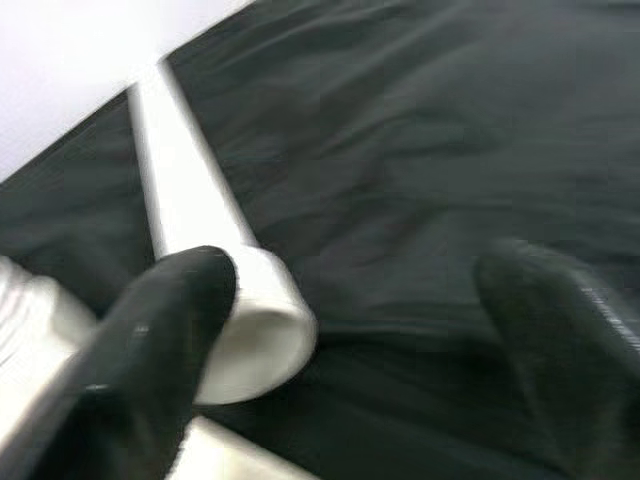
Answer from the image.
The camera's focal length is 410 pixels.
What's the as-the-crow-flies distance from the surface at (x=42, y=357) to the surface at (x=47, y=249)? Answer in a sentence. I'd say 10.3 cm.
Which is the closer of the two, the surface at (x=557, y=265) or the surface at (x=47, y=249)? Tell me briefly. The surface at (x=557, y=265), by the look of it.
Say the depth of the surface at (x=42, y=357). Answer in a sentence. That's 14.0 cm.
